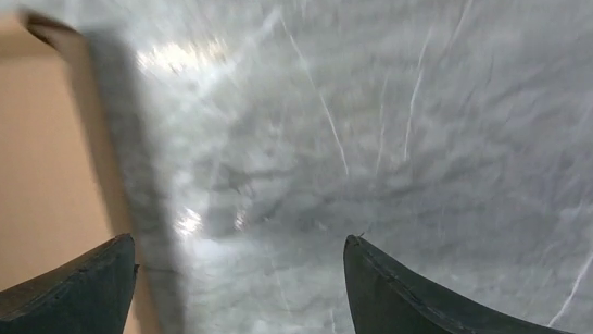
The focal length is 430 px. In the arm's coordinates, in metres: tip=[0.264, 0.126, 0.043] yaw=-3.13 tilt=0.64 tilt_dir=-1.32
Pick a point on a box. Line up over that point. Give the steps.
Box: at (10, 190)
Spot straight below the gripper: (256, 215)
Error right in the picture ≈ -0.117 m
Error up in the picture ≈ 0.006 m
Picture right, in the arm's axes = (cos(yaw), sin(yaw)) = (cos(-3.13), sin(-3.13)) = (-1.000, -0.012)
Picture up, in the arm's axes = (-sin(yaw), cos(yaw)) = (0.012, -1.000)
Move = error right · picture right + error up · picture up = -0.117 · (-1.000, -0.012) + 0.006 · (0.012, -1.000) = (0.117, -0.005) m
New position = tip + move = (0.264, 0.126) + (0.117, -0.005) = (0.381, 0.121) m
Length of the move = √(0.117² + (-0.005)²) = 0.117 m
Already lined up (within 0.02 m)? 0.117 ≥ 0.02, so no
